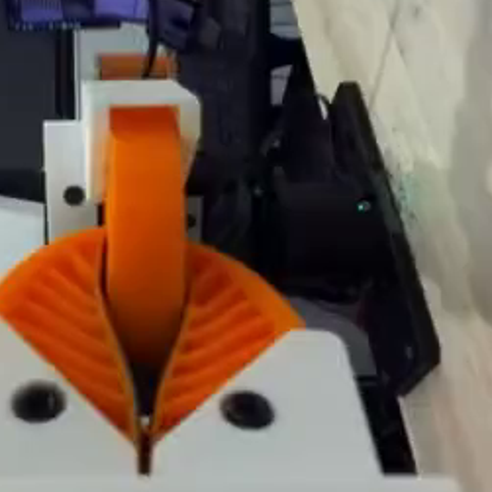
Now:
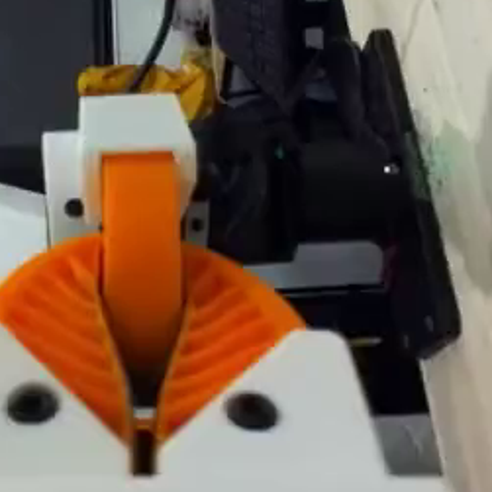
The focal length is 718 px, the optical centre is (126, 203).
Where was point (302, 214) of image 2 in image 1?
[281, 247]
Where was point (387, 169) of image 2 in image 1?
[360, 206]
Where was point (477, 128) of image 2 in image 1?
[447, 157]
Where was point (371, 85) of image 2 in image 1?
[341, 132]
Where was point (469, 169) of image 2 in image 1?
[441, 196]
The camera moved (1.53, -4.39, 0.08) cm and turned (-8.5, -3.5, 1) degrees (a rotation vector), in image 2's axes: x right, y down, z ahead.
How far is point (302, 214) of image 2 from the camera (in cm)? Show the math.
Match in image 1: (281, 247)
Lens distortion: small
With the camera's turn undone = (281, 247) rotated by (8.5, 3.5, -1) degrees = (328, 137)
Disparity in y = 137 - 214 = -77 px
Pixels from centre = 137 - 203 = -66 px
Depth = (focal length * move down - pixels from centre * move ahead) / disparity = (718 * (-4.39) - (-66) * 0.08) / (-77) = (-3152.02 - (-5.28)) / (-77) = -3146.74 / (-77) = 40.9 cm
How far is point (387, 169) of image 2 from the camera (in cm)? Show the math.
Match in image 1: (360, 206)
Lens distortion: small
With the camera's turn undone = (360, 206) rotated by (8.5, 3.5, -1) degrees = (412, 93)
Disparity in y = 93 - 169 = -76 px
Pixels from centre = 93 - 203 = -110 px
Depth = (focal length * move down - pixels from centre * move ahead) / disparity = (718 * (-4.39) - (-110) * 0.08) / (-76) = (-3152.02 - (-8.8)) / (-76) = -3143.22 / (-76) = 41.4 cm
